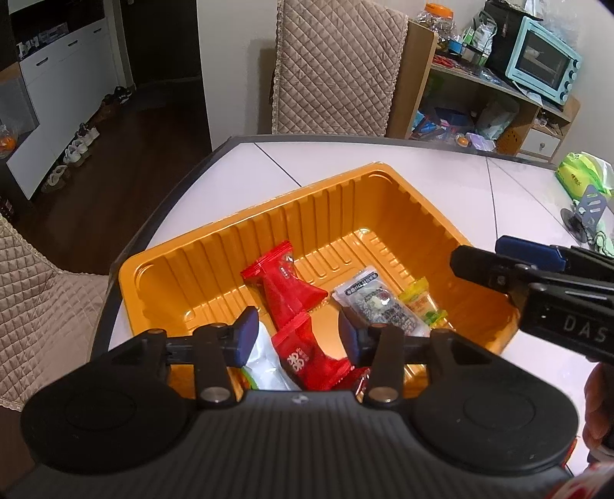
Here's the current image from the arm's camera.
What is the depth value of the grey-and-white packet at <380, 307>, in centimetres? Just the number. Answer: 23
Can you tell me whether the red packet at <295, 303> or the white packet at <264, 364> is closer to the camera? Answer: white packet
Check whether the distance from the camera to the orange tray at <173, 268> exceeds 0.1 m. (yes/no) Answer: Yes
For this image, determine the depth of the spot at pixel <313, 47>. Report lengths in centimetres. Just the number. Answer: 77
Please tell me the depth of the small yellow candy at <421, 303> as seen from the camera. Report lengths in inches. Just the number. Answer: 10
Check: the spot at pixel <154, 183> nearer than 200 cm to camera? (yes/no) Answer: Yes
